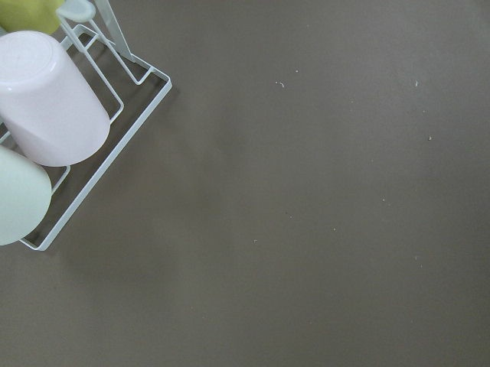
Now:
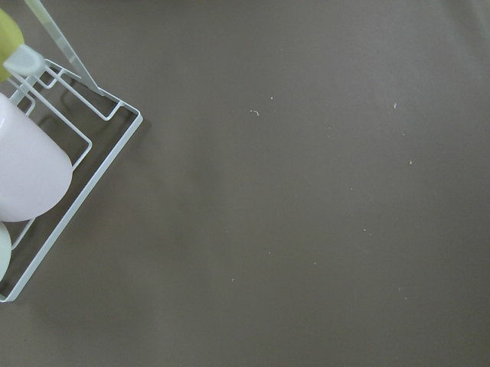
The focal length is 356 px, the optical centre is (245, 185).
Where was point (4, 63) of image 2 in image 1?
[57, 10]
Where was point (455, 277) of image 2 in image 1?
[469, 249]
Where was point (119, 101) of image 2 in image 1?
[150, 67]
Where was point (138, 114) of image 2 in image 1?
[168, 80]
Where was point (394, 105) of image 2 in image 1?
[415, 83]
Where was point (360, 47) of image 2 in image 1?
[384, 26]
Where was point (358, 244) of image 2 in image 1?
[376, 213]
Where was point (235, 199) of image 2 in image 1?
[259, 165]
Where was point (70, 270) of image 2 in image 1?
[100, 224]
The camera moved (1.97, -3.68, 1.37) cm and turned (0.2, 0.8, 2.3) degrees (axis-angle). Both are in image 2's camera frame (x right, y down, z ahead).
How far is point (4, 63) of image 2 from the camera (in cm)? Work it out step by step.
Same point in image 1: (57, 10)
Lens distortion: small
Without the rotation = (57, 10) rotated by (-0.2, -0.8, -2.3) degrees = (44, 18)
Disparity in y = 18 − 63 = -45 px
Pixels from centre = 18 − 185 = -167 px
Depth = (focal length × move down − pixels from centre × move ahead) ÷ disparity = (356 × (-3.68) − (-167) × 1.37) ÷ (-45) = (-1310.08 − (-228.79)) ÷ (-45) = -1081.29 ÷ (-45) = 24.0 cm
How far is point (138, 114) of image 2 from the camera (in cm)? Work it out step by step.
Same point in image 1: (168, 80)
Lens distortion: small
Without the rotation = (168, 80) rotated by (-0.2, -0.8, -2.3) degrees = (159, 84)
Disparity in y = 84 − 114 = -30 px
Pixels from centre = 84 − 185 = -101 px
Depth = (focal length × move down − pixels from centre × move ahead) ÷ disparity = (356 × (-3.68) − (-101) × 1.37) ÷ (-30) = (-1310.08 − (-138.37)) ÷ (-30) = -1171.71 ÷ (-30) = 39.1 cm
